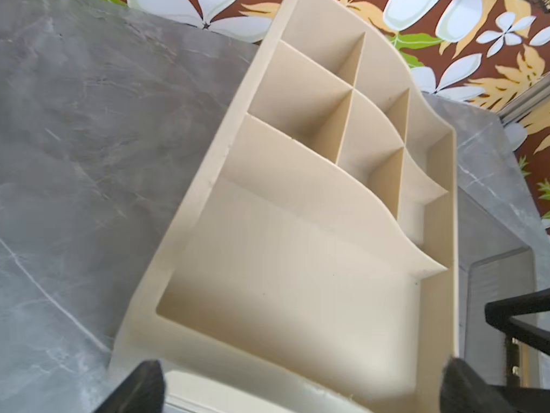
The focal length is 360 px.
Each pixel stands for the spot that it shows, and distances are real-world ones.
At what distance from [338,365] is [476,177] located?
635mm

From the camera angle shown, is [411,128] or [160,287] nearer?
[160,287]

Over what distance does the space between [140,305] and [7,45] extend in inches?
17.70

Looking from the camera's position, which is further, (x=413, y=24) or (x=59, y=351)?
(x=413, y=24)

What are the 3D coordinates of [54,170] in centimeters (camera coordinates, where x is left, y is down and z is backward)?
(22.8, -3.7, -39.5)

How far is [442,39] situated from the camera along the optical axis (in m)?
0.631

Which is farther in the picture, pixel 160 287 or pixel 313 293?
pixel 313 293

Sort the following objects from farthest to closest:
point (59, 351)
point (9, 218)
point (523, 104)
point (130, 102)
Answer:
point (523, 104), point (130, 102), point (9, 218), point (59, 351)

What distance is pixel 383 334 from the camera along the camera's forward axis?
0.199 meters

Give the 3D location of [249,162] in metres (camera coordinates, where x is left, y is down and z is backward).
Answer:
(0.013, -0.022, -0.189)

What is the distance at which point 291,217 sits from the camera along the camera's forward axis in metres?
0.205

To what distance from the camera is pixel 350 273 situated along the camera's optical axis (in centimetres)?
20.6

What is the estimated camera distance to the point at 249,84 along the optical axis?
0.177 m

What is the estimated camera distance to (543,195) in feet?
2.532

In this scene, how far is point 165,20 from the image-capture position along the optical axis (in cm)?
52.8

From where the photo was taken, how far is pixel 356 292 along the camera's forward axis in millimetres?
203

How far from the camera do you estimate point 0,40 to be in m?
0.426

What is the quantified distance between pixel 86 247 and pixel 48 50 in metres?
0.238

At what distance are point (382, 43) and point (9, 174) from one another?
0.371m

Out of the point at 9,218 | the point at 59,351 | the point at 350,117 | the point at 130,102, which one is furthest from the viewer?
the point at 130,102

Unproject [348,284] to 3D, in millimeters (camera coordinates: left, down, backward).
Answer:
(-42, 40, -203)

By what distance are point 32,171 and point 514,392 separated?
1.427 feet

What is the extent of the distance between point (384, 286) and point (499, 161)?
68.3 centimetres
